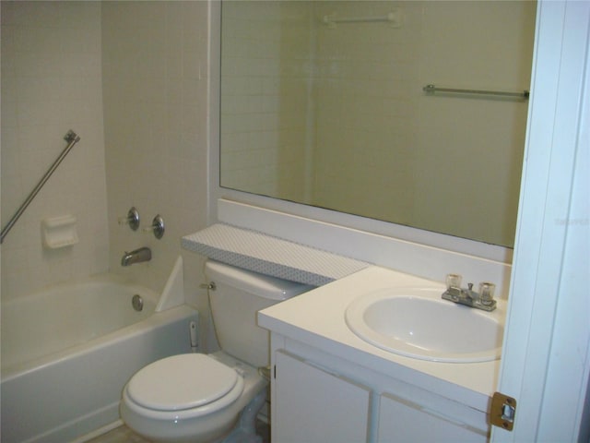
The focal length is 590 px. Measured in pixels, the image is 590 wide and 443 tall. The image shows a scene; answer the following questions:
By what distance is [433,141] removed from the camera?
107 inches

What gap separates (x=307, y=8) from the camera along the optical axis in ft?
9.58

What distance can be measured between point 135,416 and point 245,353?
0.48m

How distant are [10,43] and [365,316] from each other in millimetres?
1986

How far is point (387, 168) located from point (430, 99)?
0.38 metres

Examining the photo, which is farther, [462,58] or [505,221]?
[462,58]

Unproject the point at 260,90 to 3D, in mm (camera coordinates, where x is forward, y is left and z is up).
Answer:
(2658, 155, 585)

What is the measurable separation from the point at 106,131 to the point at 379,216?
4.98ft

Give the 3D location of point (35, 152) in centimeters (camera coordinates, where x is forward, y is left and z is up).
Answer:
(271, 118, 31)

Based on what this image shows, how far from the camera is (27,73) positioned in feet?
8.63

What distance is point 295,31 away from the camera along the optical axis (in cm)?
285

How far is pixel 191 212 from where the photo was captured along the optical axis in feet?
8.38

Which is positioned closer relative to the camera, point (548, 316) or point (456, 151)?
point (548, 316)

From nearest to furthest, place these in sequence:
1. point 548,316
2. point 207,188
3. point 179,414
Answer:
point 548,316 < point 179,414 < point 207,188

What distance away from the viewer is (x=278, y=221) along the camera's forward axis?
88.3 inches

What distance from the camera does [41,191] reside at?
2.75m

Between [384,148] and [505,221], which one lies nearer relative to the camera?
[505,221]

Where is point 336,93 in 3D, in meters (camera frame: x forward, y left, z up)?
(2.96, -0.21, 0.64)

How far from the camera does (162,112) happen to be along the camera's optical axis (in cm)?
259

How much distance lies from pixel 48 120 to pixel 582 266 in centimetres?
257

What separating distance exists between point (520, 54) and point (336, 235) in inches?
44.6

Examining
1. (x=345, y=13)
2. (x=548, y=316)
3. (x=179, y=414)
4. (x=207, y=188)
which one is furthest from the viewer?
(x=345, y=13)

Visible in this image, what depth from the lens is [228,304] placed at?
2.19 meters
